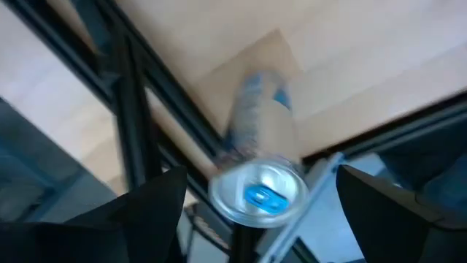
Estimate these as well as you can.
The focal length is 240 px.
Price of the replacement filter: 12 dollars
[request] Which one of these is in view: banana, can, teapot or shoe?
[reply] Can
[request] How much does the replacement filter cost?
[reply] 12 dollars
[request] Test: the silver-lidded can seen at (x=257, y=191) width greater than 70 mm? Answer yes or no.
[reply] no
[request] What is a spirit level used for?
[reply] It is used to check whether a surface is level or upright.
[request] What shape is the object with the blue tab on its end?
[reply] It is a cylinder with a round end.
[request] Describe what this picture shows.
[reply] A blurry drink can with a silver lid and a blue tab is in front of a pale wood-like surface with black bars, with dark gripper fingers at the bottom edge.
